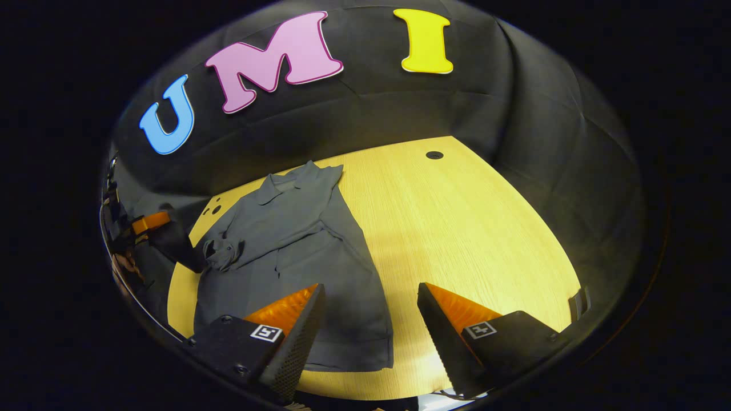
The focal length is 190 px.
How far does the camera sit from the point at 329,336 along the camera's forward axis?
0.661 feet

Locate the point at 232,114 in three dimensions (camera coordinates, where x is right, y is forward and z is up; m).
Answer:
(-0.394, 0.353, 0.318)

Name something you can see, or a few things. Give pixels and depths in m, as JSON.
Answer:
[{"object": "grey collared shirt", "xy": [297, 240], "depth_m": 0.357}, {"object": "yellow wooden table", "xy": [457, 228], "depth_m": 0.309}]

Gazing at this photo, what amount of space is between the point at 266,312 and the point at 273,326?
0.019 m

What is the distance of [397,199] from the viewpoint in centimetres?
40.5

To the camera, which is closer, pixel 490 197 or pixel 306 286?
pixel 306 286

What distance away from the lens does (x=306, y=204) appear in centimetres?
44.1

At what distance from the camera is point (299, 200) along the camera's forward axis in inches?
18.22

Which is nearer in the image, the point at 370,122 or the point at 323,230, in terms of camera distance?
the point at 323,230

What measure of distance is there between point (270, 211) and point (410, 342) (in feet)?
1.561

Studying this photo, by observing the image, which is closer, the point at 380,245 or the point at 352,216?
the point at 380,245

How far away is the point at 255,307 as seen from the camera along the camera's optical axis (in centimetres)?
25.1

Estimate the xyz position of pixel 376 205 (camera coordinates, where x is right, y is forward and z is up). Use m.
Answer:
(0.022, 0.407, 0.013)

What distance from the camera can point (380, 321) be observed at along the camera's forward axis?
212 mm

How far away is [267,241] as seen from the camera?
14.50 inches

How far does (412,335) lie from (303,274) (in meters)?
0.211

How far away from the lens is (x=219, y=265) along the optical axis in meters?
0.321

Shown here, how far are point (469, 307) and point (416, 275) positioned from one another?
18.1cm
